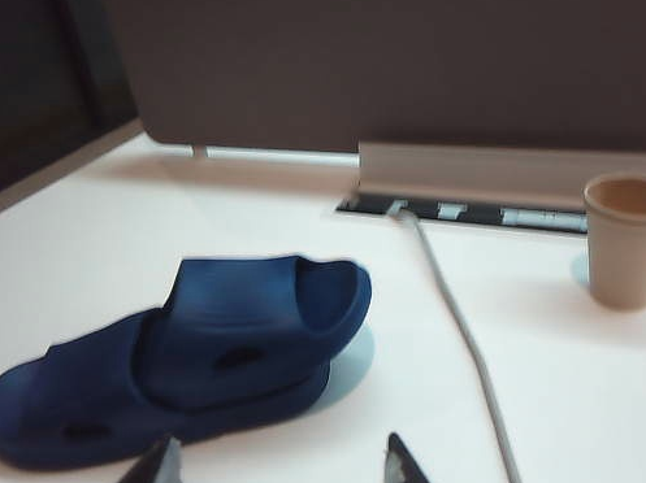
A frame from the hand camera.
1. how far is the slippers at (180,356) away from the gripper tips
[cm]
34.4 cm
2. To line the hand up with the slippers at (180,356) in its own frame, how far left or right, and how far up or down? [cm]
10.7 cm to the left, then 22.1 cm down
